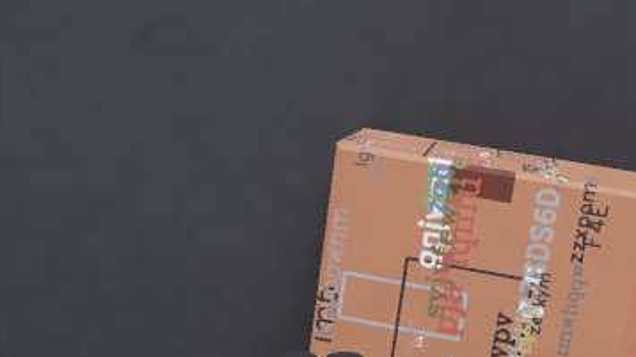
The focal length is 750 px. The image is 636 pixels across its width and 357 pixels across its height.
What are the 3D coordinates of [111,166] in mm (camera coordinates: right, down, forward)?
(-41, -2, 154)

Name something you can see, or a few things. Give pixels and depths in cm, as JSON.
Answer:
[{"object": "box", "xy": [599, 325], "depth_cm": 11.1}]

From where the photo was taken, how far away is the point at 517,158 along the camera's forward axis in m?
0.12

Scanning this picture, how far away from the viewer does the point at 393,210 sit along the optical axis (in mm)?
116

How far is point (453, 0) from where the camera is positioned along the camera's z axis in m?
0.13

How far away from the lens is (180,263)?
15.4cm

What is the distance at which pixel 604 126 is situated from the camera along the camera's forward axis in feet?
0.42

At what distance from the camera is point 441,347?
0.12m

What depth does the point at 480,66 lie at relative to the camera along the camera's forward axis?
13.3 centimetres

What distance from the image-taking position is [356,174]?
0.12 meters
